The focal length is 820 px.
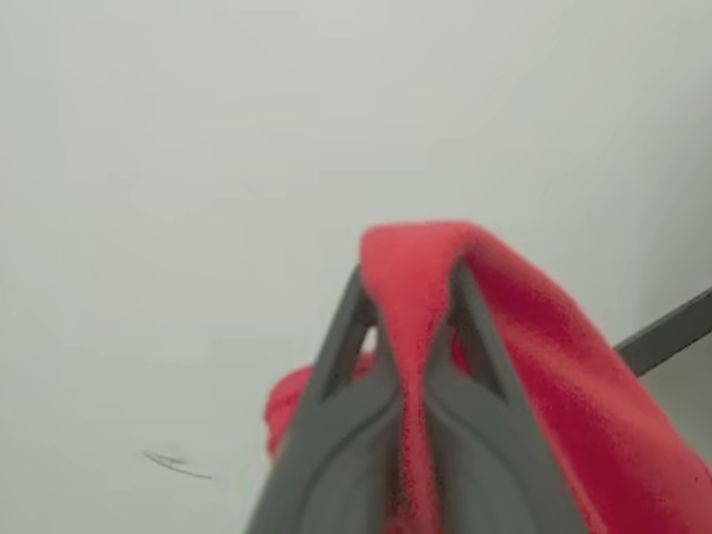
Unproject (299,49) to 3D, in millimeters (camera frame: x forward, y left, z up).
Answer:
(557, 39, 151)

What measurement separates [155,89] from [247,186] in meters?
0.093

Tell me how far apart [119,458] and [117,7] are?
33.2cm

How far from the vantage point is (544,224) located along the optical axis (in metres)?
0.680

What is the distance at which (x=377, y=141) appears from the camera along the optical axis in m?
0.601

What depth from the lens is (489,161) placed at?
63.8cm

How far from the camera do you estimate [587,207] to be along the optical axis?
2.258ft

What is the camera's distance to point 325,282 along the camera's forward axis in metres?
0.635

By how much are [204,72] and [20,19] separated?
11.4cm

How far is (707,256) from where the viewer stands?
0.759 metres

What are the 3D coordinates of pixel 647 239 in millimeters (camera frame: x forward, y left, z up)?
(725, -270, 25)

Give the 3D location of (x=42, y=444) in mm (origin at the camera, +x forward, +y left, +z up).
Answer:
(609, 226, -129)

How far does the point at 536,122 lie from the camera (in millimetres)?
638

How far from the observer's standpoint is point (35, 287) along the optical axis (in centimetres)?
56.5

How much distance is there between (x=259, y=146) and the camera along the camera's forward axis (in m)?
0.575
